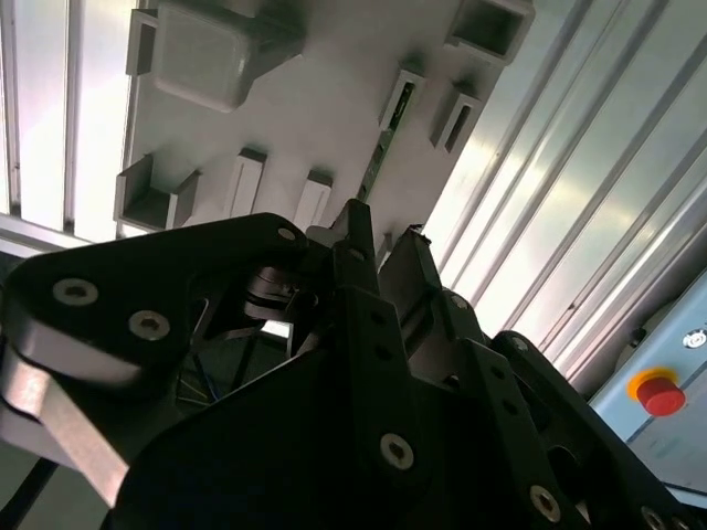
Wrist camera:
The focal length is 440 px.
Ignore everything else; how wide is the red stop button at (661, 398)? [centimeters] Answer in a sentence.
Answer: The real width of the red stop button at (661, 398) is roughly 3.0 centimeters.
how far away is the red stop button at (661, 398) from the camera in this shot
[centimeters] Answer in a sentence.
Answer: Looking through the camera, the red stop button at (661, 398) is about 32.2 centimeters away.
